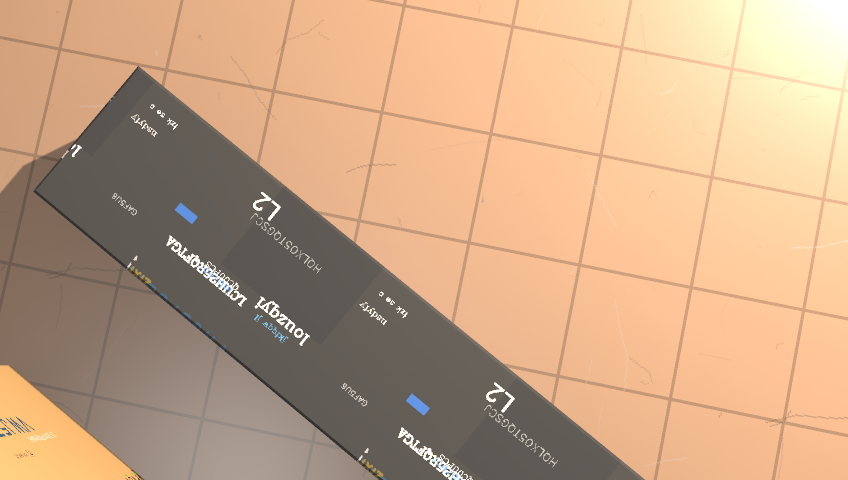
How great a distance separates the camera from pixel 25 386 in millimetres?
369

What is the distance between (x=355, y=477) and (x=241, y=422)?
37 millimetres

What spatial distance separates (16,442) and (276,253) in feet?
0.27

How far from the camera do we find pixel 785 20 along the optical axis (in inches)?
15.00

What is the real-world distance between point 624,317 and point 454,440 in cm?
7.0

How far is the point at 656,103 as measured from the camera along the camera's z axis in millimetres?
380

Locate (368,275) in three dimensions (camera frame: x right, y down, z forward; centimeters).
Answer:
(-1.5, 0.9, 34.1)

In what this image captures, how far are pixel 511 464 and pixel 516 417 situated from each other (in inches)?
0.48

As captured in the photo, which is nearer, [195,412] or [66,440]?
[66,440]

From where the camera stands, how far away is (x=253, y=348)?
34.0cm

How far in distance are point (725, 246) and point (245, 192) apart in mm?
140

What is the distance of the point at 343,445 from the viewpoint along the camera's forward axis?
1.107 feet

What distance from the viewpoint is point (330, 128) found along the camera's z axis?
1.254 ft

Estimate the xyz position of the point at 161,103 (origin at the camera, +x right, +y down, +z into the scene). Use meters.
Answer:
(-0.071, -0.037, 0.347)

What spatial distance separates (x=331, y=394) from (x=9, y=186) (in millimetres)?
123

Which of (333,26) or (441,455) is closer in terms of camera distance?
(441,455)

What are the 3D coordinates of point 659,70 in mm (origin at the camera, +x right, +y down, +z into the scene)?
(70, -50, 381)

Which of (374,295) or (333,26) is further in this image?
(333,26)

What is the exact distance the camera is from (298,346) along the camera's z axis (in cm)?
34.0

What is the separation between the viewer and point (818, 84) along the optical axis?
0.38 metres

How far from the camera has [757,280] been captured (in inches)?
14.73
